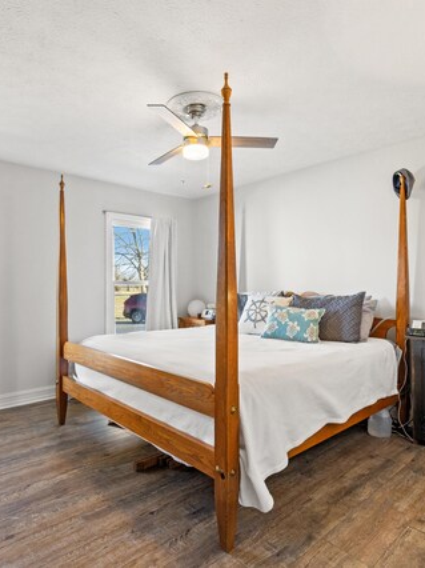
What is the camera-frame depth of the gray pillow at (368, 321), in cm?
319.7
